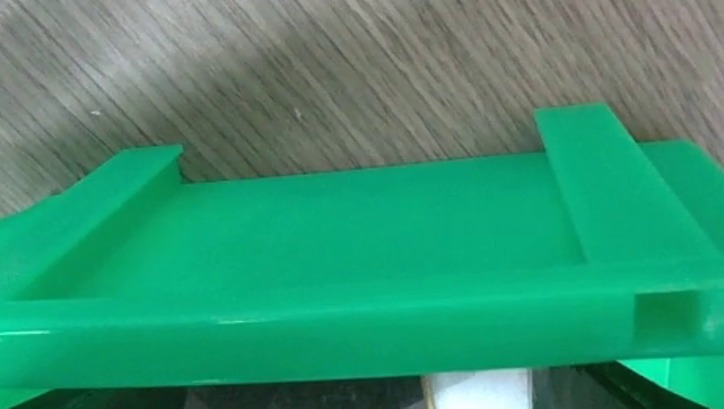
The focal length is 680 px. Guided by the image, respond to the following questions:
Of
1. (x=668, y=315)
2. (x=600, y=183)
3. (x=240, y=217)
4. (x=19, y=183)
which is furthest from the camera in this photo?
(x=19, y=183)

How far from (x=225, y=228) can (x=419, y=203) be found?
0.037 m

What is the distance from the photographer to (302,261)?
0.111m

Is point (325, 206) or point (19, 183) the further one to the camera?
point (19, 183)

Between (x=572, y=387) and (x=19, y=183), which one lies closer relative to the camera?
(x=572, y=387)

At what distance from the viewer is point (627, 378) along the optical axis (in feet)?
0.364

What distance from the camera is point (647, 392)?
0.103 meters

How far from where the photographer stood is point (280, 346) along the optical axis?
84 mm

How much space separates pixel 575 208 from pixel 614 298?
2.6 cm

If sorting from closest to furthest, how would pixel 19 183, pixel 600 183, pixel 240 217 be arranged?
1. pixel 600 183
2. pixel 240 217
3. pixel 19 183

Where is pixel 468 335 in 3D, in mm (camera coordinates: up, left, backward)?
(-16, -13, -82)

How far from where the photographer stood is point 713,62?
0.135 meters

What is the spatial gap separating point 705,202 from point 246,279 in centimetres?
7.6

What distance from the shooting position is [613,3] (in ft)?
0.437

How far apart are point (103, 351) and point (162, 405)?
0.165 ft

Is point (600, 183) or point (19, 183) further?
point (19, 183)

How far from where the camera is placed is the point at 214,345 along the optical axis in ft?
0.279

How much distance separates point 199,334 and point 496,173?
0.242ft

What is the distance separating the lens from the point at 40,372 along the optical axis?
0.089 m

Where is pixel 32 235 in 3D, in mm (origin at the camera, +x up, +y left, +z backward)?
(-5, 56, -117)

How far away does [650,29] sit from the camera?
134mm

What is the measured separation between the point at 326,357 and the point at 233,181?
0.076 metres

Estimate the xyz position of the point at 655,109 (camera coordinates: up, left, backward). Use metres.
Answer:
(0.019, -0.060, -0.140)
